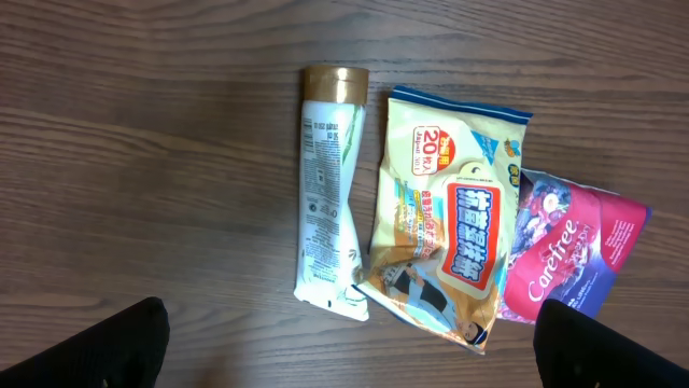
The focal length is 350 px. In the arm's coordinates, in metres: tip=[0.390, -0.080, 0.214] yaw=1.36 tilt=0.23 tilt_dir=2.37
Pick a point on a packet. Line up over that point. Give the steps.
Packet: at (448, 184)
Going straight down, the gripper lands at: (315, 177)
Gap right in the image ≈ 0.105 m
Gap up in the image ≈ -0.007 m
Image right, in the arm's axes = (cos(yaw), sin(yaw)) = (cos(1.36), sin(1.36)) = (0.209, 0.978)
Image up, in the arm's axes = (-sin(yaw), cos(yaw)) = (-0.978, 0.209)
Move = gap right × image right + gap up × image up = 0.105 × (0.209, 0.978) + (-0.007) × (-0.978, 0.209) = (0.029, 0.101) m
New position = tip + move = (0.390, -0.080) + (0.029, 0.101) = (0.419, 0.021) m
Length of the move = √(0.029² + 0.101²) = 0.105 m
Lined up before the move (within 0.02 m)? 0.105 ≥ 0.02, so no
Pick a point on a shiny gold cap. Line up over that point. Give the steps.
Shiny gold cap: at (336, 84)
Going straight down, the gripper lands at: (315, 177)
Gap right in the image ≈ 0.015 m
Gap up in the image ≈ 0.069 m
Image right, in the arm's axes = (cos(yaw), sin(yaw)) = (cos(1.36), sin(1.36)) = (0.209, 0.978)
Image up, in the arm's axes = (-sin(yaw), cos(yaw)) = (-0.978, 0.209)
Move = gap right × image right + gap up × image up = 0.015 × (0.209, 0.978) + 0.069 × (-0.978, 0.209) = (-0.064, 0.029) m
New position = tip + move = (0.390, -0.080) + (-0.064, 0.029) = (0.326, -0.051) m
Length of the move = √((-0.064)² + 0.029²) = 0.070 m
Lined up before the move (within 0.02 m)? 0.070 ≥ 0.02, so no
